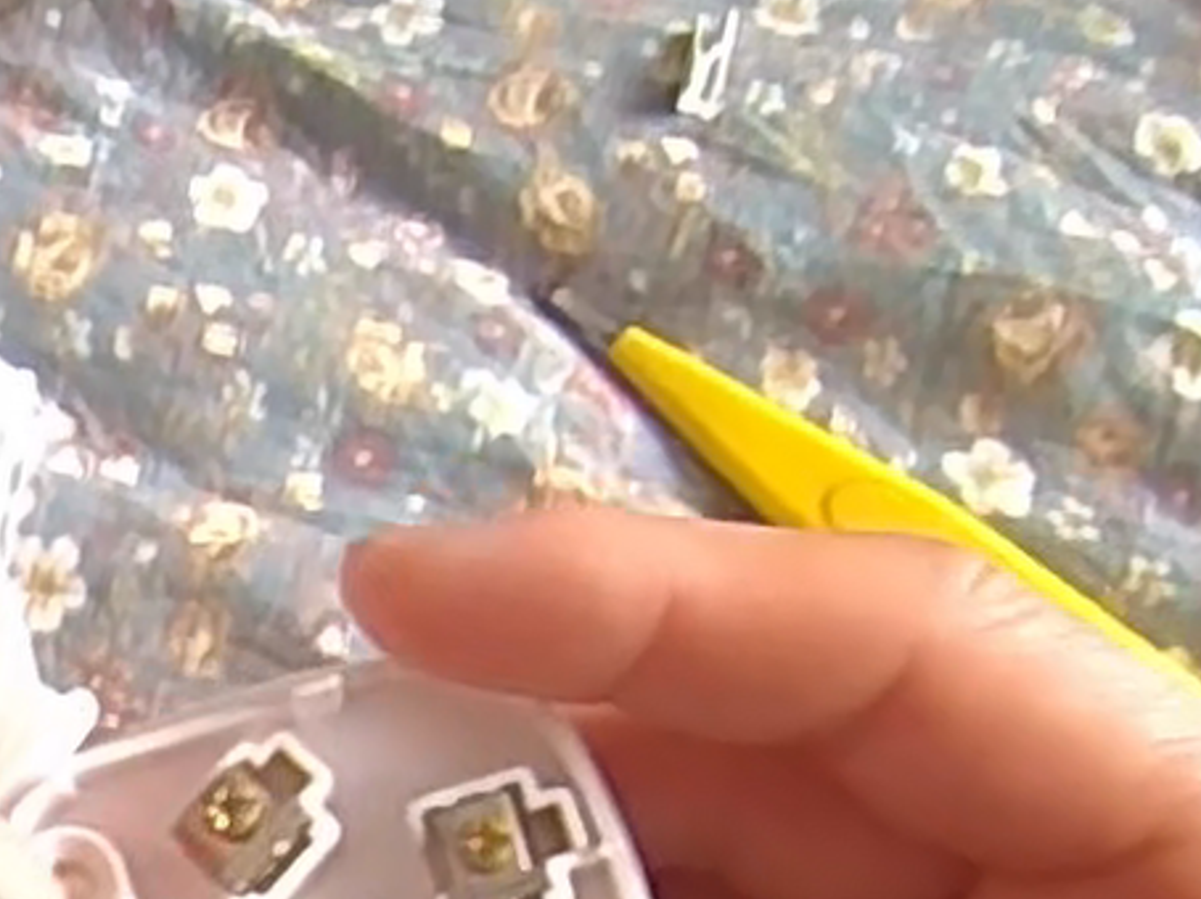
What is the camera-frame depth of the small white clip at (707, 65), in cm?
30.2
